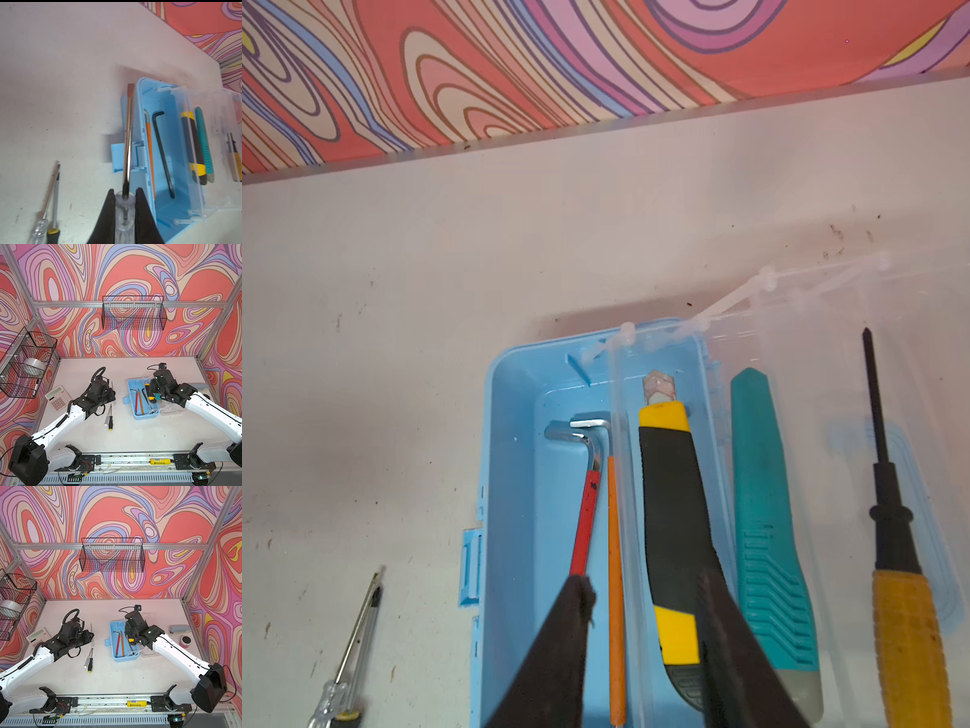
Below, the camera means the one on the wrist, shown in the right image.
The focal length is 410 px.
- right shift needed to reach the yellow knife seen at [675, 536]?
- yes
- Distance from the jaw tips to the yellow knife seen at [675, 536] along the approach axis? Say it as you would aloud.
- nine centimetres
